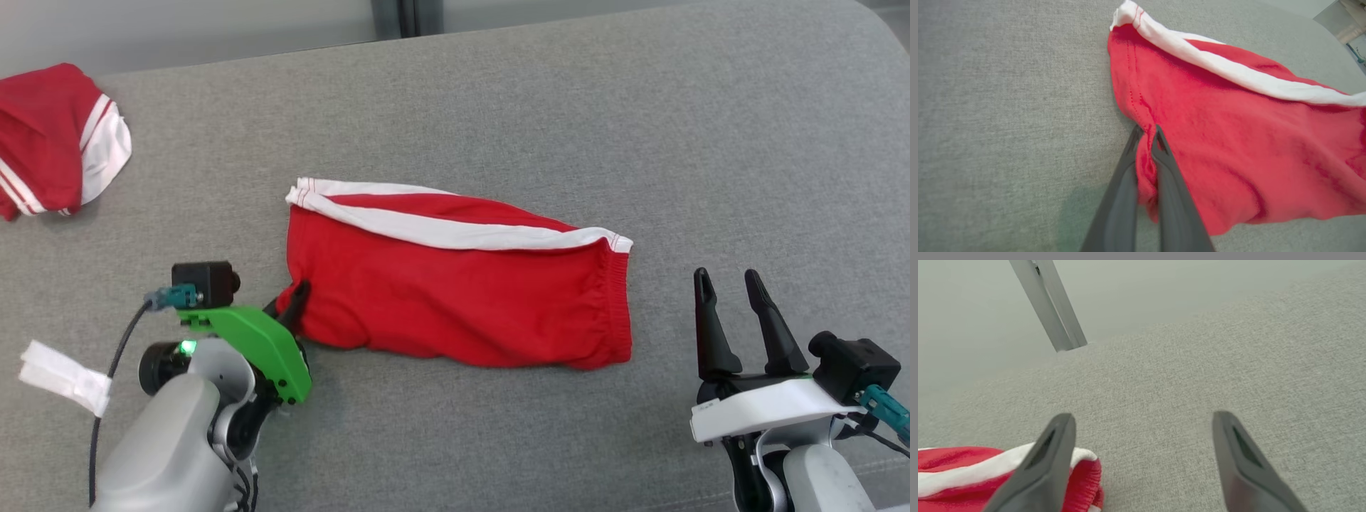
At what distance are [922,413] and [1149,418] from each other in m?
0.298

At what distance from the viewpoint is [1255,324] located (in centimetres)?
34.6

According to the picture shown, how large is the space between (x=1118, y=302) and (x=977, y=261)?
11.00 inches

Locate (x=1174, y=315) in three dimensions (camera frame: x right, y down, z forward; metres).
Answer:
(0.068, -0.144, 0.721)

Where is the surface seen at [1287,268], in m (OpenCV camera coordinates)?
(0.280, -0.226, 0.680)

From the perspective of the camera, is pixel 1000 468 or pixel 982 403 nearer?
pixel 1000 468

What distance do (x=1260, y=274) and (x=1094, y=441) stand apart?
56.3 centimetres

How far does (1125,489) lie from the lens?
8.50 inches

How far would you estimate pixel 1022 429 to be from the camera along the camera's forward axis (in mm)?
300

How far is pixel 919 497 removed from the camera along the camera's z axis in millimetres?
227

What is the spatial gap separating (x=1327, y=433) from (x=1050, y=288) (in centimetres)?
60.0

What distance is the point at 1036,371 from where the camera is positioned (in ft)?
1.324

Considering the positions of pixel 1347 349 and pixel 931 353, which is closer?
pixel 1347 349

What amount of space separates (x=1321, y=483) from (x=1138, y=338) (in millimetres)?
261

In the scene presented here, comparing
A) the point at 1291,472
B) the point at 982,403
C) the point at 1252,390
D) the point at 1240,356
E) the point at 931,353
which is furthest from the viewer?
the point at 931,353

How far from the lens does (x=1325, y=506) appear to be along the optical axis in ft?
0.570

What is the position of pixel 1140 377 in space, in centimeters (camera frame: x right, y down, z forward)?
(-0.1, -0.8, 31.7)

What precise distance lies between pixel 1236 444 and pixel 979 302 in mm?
721

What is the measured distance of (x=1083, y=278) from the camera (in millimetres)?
673

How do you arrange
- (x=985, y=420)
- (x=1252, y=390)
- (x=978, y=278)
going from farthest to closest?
(x=978, y=278) → (x=985, y=420) → (x=1252, y=390)

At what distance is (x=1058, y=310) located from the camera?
2.324 feet

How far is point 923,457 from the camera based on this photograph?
267 mm

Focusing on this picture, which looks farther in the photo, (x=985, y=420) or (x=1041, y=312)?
(x=1041, y=312)
